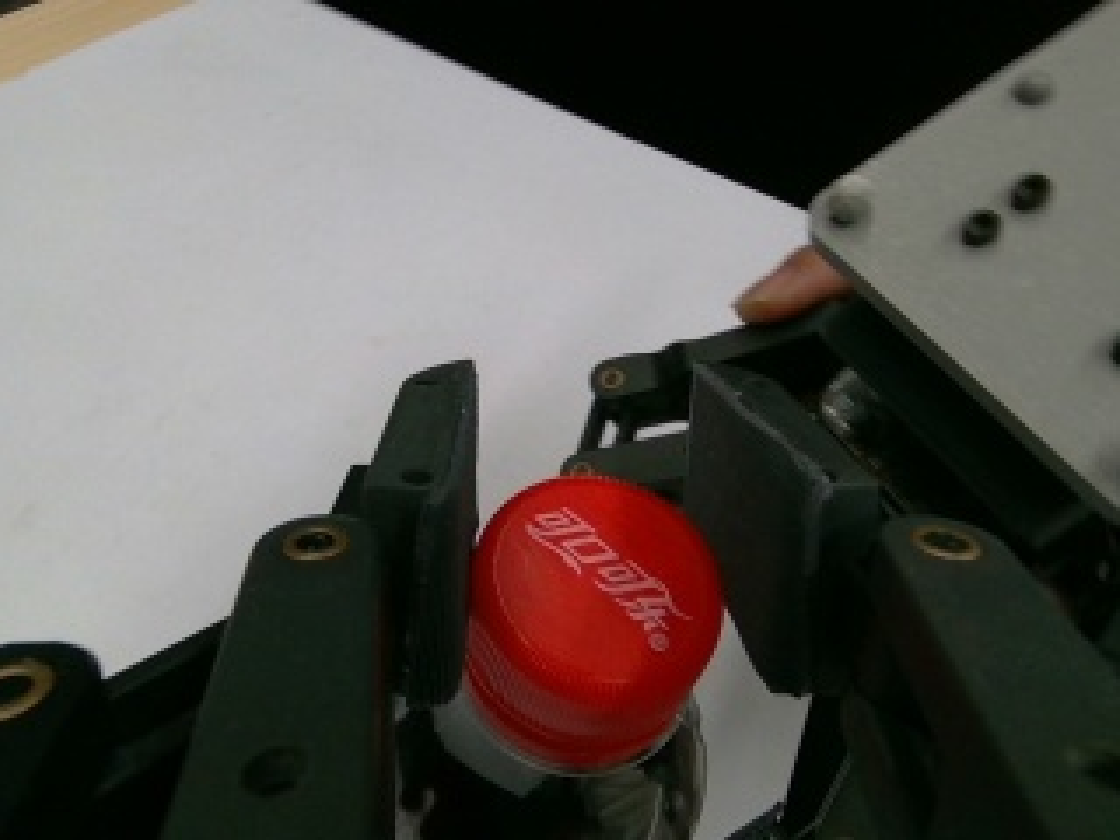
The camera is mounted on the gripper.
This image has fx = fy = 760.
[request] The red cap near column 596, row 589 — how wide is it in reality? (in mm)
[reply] Approximately 30 mm.
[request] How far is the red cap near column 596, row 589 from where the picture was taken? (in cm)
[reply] I'd estimate 9.4 cm.
